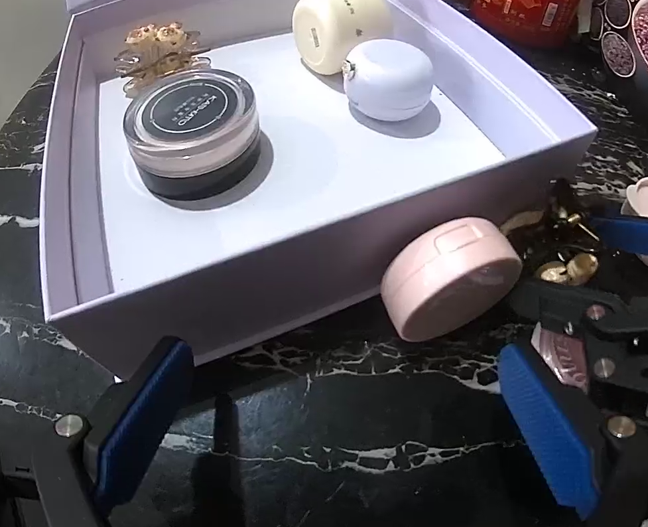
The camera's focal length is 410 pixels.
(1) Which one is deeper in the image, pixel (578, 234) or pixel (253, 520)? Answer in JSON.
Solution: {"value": "pixel (578, 234)"}
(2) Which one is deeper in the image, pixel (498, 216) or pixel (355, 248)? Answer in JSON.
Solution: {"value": "pixel (498, 216)"}
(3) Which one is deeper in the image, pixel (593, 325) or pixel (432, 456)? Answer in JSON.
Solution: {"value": "pixel (432, 456)"}
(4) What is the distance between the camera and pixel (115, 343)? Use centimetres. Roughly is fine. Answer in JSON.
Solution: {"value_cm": 11}
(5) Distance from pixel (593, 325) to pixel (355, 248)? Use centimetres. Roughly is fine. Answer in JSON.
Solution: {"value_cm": 8}
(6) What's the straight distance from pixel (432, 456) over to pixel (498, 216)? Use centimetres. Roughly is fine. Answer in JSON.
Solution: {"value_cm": 10}
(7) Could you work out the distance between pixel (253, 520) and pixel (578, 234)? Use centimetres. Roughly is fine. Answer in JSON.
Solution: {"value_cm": 16}
